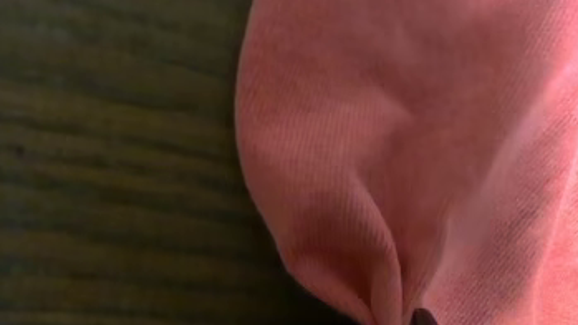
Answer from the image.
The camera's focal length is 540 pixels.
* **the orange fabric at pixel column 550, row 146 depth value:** 10cm
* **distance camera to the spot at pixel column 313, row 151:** 9cm
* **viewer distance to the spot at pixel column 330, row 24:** 9cm
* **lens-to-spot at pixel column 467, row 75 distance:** 9cm
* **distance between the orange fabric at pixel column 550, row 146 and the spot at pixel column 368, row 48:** 4cm
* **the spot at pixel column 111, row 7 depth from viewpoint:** 9cm
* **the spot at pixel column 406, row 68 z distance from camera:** 9cm
